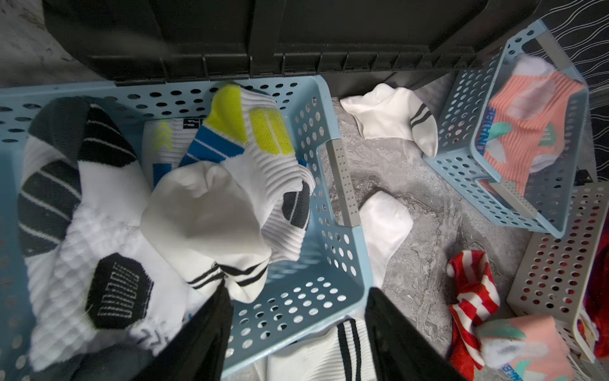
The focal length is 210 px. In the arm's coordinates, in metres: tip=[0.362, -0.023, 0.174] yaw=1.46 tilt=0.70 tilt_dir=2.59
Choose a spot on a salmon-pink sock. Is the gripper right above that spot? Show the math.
Salmon-pink sock: at (525, 135)
Spot straight below the gripper: (267, 264)
Gap right in the image ≈ 0.402 m
Gap up in the image ≈ 0.149 m
Image right, in the arm's axes = (cos(yaw), sin(yaw)) = (cos(1.46), sin(1.46)) = (0.111, 0.994)
Image up, in the arm's axes = (-sin(yaw), cos(yaw)) = (-0.994, 0.111)
Move = gap right × image right + gap up × image up = 0.402 × (0.111, 0.994) + 0.149 × (-0.994, 0.111) = (-0.103, 0.416) m
Target = tip + move = (0.362, -0.023) + (-0.103, 0.416) = (0.259, 0.393) m
Length of the move = √((-0.103)² + 0.416²) = 0.429 m
Lined up (within 0.02 m)? 0.429 ≥ 0.02, so no
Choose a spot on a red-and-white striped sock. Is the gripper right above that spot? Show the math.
Red-and-white striped sock: at (468, 267)
Spot straight below the gripper: (267, 264)
Gap right in the image ≈ 0.323 m
Gap up in the image ≈ -0.039 m
Image right, in the arm's axes = (cos(yaw), sin(yaw)) = (cos(1.46), sin(1.46)) = (0.111, 0.994)
Image up, in the arm's axes = (-sin(yaw), cos(yaw)) = (-0.994, 0.111)
Move = gap right × image right + gap up × image up = 0.323 × (0.111, 0.994) + (-0.039) × (-0.994, 0.111) = (0.075, 0.317) m
Target = tip + move = (0.362, -0.023) + (0.075, 0.317) = (0.437, 0.294) m
Length of the move = √(0.075² + 0.317²) = 0.326 m
Lined up (within 0.02 m)? 0.326 ≥ 0.02, so no
